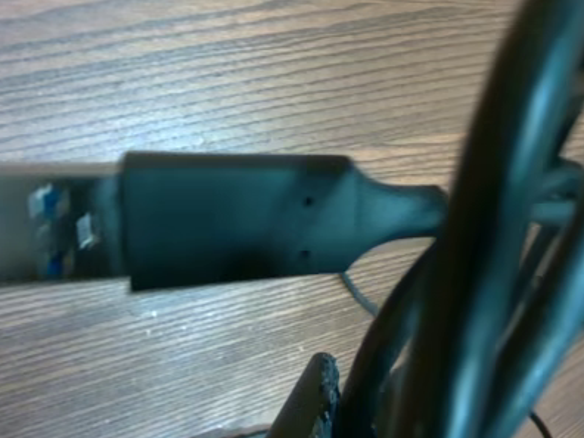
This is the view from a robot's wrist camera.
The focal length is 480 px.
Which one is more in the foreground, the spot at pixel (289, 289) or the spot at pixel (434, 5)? The spot at pixel (289, 289).
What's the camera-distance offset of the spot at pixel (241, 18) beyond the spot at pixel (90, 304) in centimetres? 5.9 centimeters.
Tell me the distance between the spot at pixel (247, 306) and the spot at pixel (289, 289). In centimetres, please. 3.1 centimeters.
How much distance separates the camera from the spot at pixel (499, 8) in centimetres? 45.2 centimeters.
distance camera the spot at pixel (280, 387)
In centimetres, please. 32.1 centimeters.
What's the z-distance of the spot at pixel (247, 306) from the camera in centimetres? 32.1 centimeters.
